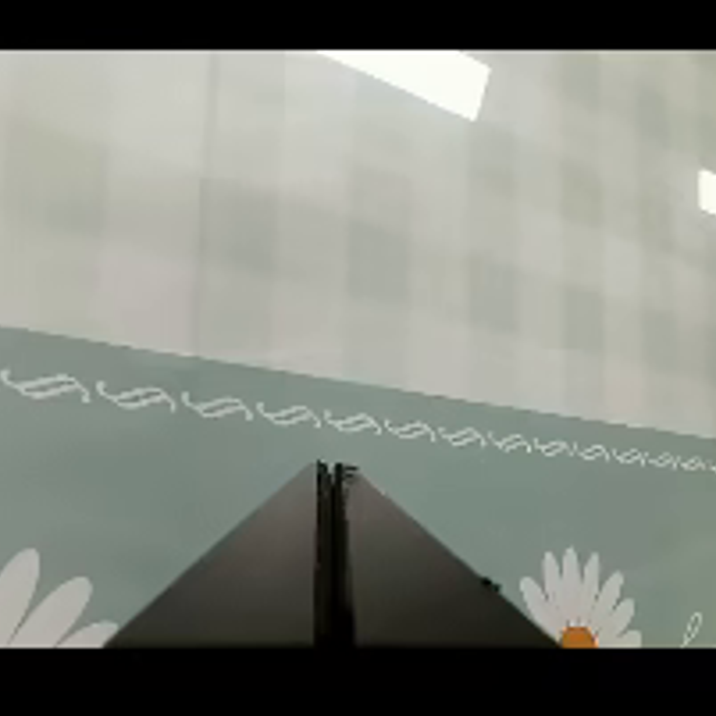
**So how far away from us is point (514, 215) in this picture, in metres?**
0.483 m

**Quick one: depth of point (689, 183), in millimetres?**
604 mm

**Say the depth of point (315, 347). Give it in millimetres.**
385 mm

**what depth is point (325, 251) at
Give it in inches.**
15.6 in

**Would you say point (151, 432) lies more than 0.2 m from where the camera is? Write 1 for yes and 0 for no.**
1

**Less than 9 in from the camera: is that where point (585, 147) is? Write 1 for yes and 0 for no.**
0

